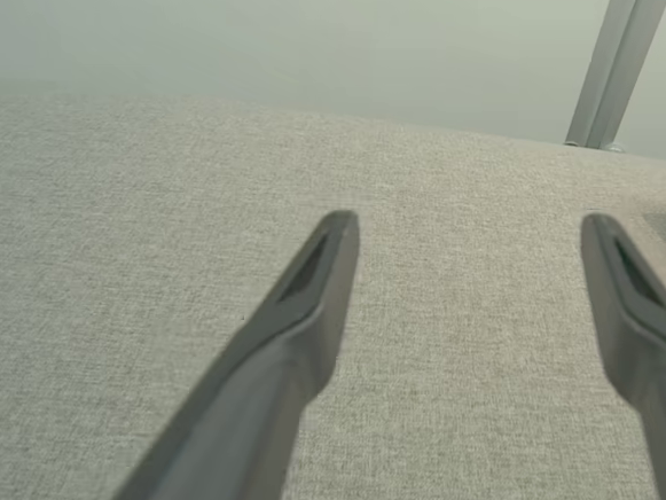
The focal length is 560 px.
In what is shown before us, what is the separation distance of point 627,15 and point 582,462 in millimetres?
621

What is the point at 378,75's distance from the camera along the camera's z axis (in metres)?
0.707

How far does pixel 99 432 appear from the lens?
21.5cm

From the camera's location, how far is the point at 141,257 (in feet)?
0.927

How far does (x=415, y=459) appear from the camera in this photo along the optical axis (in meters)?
0.205

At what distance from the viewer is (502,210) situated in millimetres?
327

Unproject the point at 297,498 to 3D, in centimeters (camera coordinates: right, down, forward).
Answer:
(-1.1, 8.2, 19.7)

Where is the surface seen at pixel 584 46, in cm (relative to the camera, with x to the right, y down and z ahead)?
(31.7, -26.0, 64.4)

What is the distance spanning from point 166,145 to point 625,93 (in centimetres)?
60.0

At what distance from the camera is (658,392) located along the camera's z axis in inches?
2.66

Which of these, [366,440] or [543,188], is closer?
[366,440]

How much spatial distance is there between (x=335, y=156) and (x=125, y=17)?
1.572ft

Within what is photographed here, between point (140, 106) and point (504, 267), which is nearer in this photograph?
point (504, 267)

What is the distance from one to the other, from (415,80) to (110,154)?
452 mm

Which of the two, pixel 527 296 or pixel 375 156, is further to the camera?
pixel 375 156

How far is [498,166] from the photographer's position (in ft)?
1.244

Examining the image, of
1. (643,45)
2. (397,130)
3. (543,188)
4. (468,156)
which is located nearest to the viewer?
(543,188)

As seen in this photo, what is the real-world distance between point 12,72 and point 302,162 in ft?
1.955

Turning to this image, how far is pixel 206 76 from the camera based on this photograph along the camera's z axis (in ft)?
2.442

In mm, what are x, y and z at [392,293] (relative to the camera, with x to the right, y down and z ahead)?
(29, 20, 267)

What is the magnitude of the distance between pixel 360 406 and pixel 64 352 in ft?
0.380

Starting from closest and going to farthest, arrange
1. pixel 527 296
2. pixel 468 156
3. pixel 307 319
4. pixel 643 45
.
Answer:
1. pixel 307 319
2. pixel 527 296
3. pixel 468 156
4. pixel 643 45

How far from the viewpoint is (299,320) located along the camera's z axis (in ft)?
0.271
